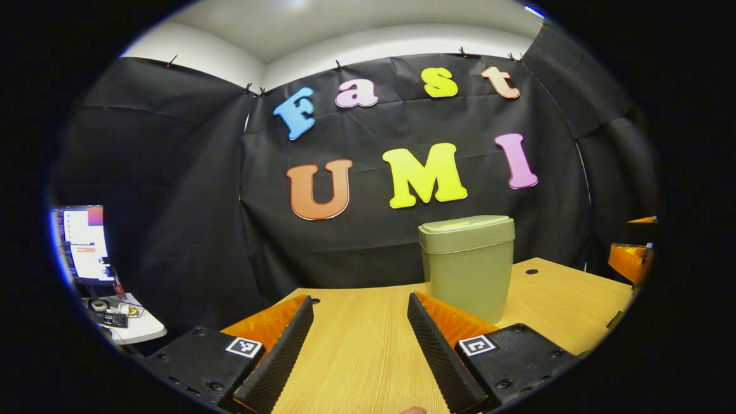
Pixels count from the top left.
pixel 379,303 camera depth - 545 mm
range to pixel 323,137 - 903 mm
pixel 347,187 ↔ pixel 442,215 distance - 425 mm
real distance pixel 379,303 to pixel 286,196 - 630 mm
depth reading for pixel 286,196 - 853 mm
